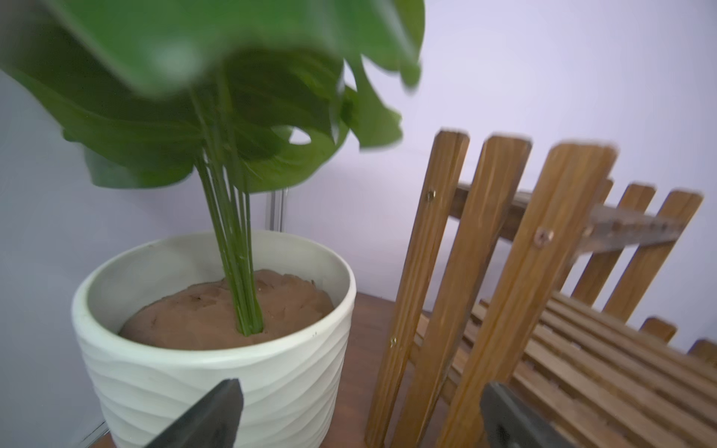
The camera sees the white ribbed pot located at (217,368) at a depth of 14.5 centimetres.
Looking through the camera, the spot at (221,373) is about 14.7 centimetres away.
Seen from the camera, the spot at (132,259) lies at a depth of 22.3 centimetres.
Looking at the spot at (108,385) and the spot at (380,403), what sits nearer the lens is the spot at (108,385).
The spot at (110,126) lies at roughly 13.7 centimetres from the camera.
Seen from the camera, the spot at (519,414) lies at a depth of 7.2 centimetres.
